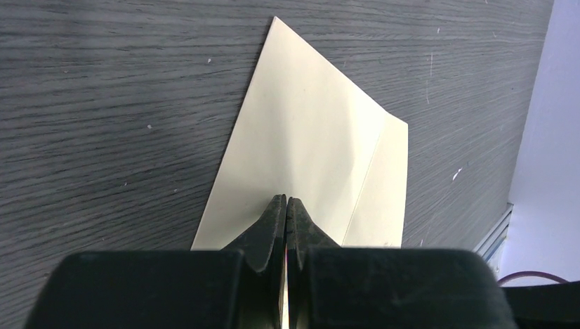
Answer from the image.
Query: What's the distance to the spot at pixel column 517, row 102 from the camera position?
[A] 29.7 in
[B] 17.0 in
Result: B
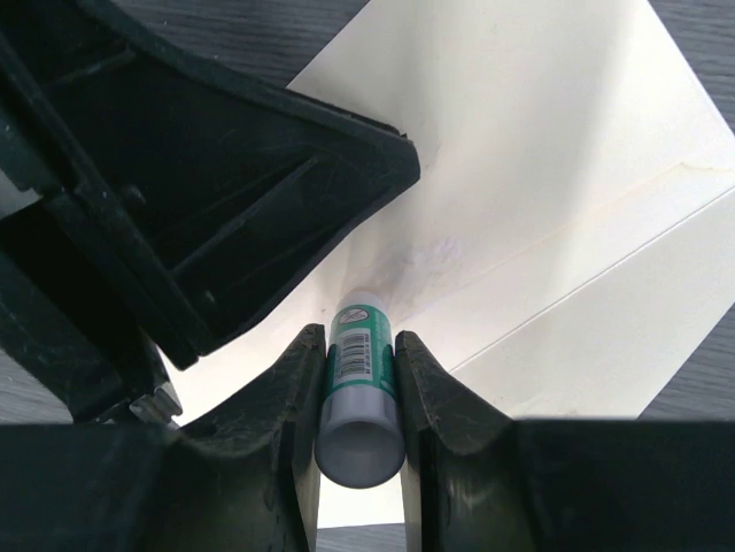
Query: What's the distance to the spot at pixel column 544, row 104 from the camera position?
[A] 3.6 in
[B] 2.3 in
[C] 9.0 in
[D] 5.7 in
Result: D
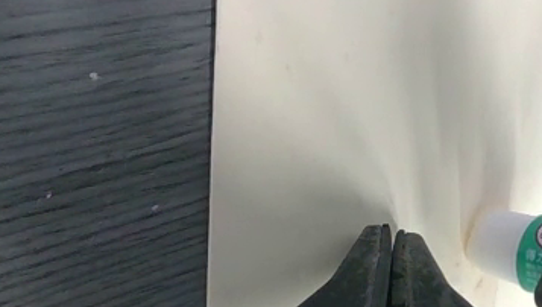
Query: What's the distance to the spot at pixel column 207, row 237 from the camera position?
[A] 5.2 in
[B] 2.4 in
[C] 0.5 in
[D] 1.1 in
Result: A
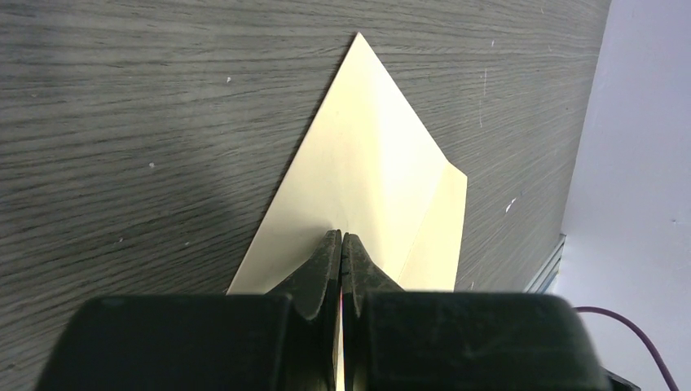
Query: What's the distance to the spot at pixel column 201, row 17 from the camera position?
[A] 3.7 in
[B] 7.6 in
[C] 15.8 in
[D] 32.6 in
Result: A
